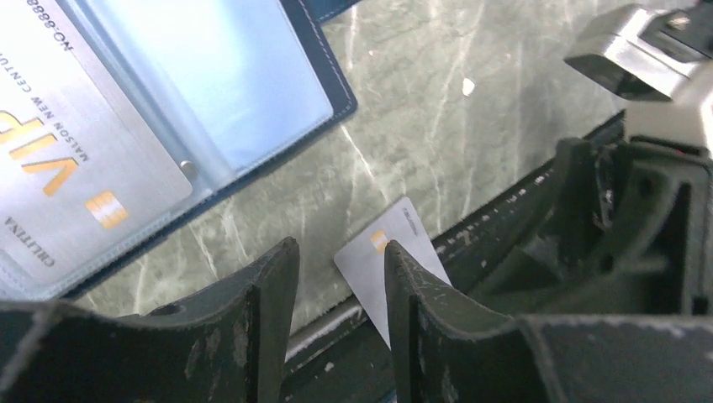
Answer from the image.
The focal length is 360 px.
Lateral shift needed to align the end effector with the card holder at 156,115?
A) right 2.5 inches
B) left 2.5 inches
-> B)
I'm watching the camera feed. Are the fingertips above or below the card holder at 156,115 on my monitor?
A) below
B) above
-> A)
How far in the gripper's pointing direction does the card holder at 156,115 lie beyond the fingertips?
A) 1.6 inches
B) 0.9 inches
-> B)
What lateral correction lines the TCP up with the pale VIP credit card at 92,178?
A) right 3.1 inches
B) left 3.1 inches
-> B)
